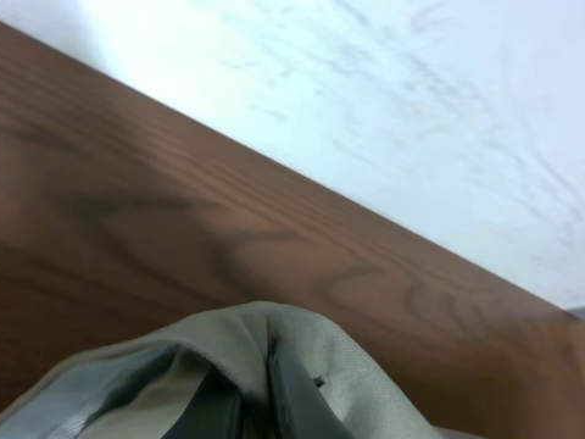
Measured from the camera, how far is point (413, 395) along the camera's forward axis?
1.256ft

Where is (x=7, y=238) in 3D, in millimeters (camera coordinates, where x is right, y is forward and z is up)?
(-144, 187, -10)

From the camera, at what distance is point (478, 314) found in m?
0.546

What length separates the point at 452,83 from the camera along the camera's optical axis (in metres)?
0.275

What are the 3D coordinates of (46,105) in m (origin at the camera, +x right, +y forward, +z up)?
(-0.147, 0.224, 0.068)

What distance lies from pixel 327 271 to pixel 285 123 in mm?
133

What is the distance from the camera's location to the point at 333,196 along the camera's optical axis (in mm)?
400

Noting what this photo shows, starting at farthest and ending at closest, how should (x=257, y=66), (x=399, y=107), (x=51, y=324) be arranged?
(x=399, y=107) > (x=257, y=66) > (x=51, y=324)

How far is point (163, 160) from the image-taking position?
271mm

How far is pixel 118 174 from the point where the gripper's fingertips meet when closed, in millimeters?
190

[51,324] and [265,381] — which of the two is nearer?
[265,381]

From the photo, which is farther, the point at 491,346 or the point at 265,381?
the point at 491,346

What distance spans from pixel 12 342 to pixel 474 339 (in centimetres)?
49.8

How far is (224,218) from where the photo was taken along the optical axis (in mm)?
292

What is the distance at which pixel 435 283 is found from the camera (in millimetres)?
490

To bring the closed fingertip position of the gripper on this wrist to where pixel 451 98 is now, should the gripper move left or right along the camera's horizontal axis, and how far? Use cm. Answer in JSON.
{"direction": "right", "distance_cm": 12.1}

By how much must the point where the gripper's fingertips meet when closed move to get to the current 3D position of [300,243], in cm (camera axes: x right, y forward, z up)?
(1.5, 24.7, 1.4)

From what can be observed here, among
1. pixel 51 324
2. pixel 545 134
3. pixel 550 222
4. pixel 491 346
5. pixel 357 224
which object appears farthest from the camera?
pixel 491 346

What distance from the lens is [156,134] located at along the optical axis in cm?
27.4

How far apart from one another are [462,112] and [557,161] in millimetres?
122

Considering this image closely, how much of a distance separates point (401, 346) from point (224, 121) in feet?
0.891

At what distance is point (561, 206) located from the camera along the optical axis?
17.11 inches

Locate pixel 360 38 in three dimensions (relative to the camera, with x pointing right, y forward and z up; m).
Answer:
(0.040, 0.241, 0.109)

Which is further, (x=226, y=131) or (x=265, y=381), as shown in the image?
(x=226, y=131)

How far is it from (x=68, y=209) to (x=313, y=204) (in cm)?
21.7

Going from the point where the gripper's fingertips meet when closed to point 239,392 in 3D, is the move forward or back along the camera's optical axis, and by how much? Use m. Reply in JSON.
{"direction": "back", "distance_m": 0.024}

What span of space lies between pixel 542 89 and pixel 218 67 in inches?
8.65
